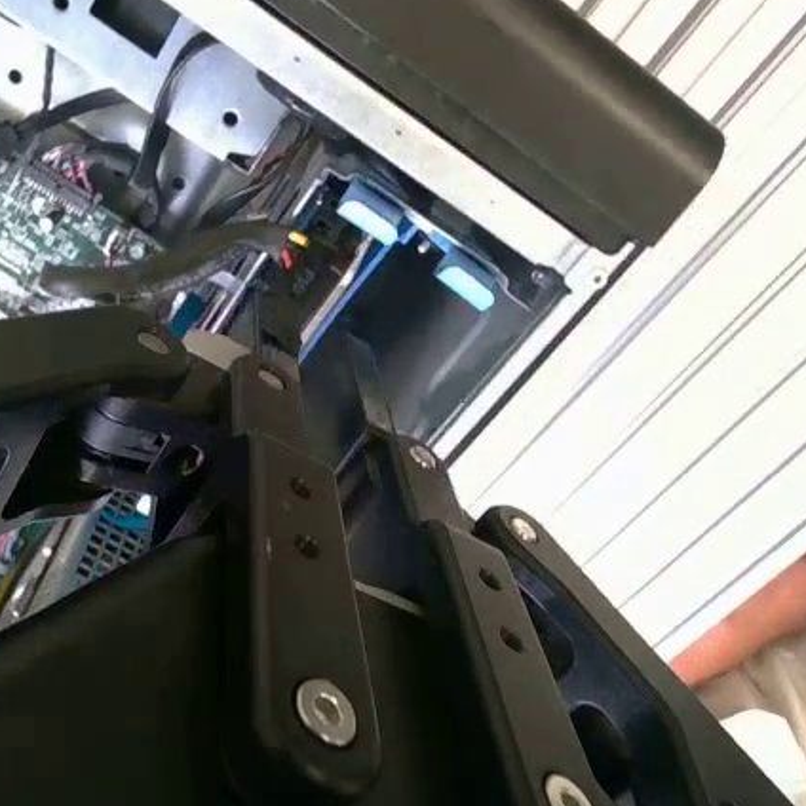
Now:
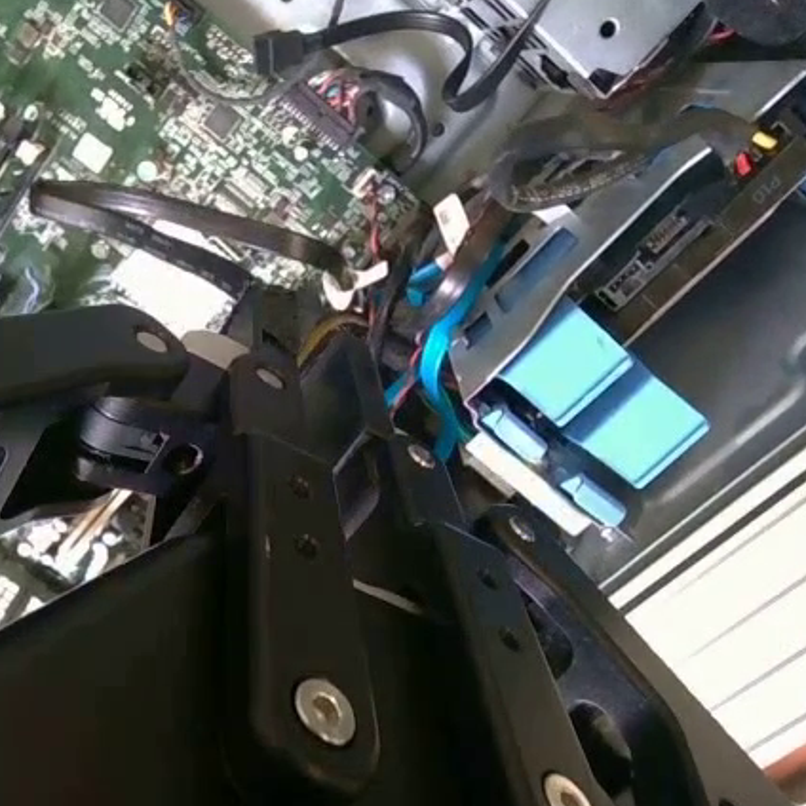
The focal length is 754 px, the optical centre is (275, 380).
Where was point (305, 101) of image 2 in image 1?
[42, 175]
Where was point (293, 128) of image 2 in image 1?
[40, 199]
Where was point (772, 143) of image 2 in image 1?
[304, 240]
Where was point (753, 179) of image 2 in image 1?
[294, 271]
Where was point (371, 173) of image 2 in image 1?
[116, 234]
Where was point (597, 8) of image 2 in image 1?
[215, 102]
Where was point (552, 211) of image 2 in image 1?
[222, 278]
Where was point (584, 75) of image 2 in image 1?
[220, 158]
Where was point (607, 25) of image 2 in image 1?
[229, 115]
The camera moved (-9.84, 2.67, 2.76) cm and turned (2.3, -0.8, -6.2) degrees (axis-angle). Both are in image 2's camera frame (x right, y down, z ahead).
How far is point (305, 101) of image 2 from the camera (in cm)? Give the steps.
Match in image 1: (42, 175)
Lens distortion: small
With the camera's turn undone = (42, 175) rotated by (-2.3, 0.8, 6.2) degrees = (77, 185)
Disparity in x = 77 - 305 = -228 px
Pixels from centre = 77 - 275 = -198 px
Depth = (focal length × move right - pixels from centre × move ahead) / disparity = (754 × (-9.84) - (-198) × 2.76) / (-228) = (-7419.36 - (-546.48)) / (-228) = -6872.88 / (-228) = 30.1 cm
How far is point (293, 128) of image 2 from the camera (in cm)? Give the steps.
Match in image 1: (40, 199)
Lens distortion: small
With the camera's turn undone = (40, 199) rotated by (-2.3, 0.8, 6.2) degrees = (73, 208)
Disparity in x = 73 - 293 = -220 px
Pixels from centre = 73 - 275 = -202 px
Depth = (focal length × move right - pixels from centre × move ahead) / disparity = (754 × (-9.84) - (-202) × 2.76) / (-220) = (-7419.36 - (-557.52)) / (-220) = -6861.84 / (-220) = 31.2 cm
